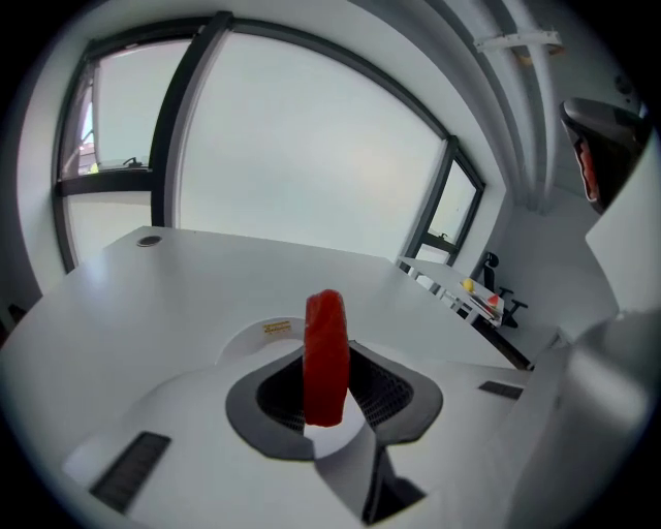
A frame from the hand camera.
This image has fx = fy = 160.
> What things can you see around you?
I can see a red oblong object at my gripper, a white table, large frosted windows with dark frames, another table with small items on it, and white pipes overhead.
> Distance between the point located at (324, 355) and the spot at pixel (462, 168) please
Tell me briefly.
~180.9cm
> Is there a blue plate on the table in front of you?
No, there is no blue plate on the table.
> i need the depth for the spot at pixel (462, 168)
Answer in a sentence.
The camera is 104.7cm from the spot at pixel (462, 168).
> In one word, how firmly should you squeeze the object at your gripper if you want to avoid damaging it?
Gently
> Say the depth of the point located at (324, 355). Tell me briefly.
6.9cm, roughly.
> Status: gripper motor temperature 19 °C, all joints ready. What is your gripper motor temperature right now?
My gripper motor temperature is 19 °C.
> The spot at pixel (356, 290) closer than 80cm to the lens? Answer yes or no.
Yes.
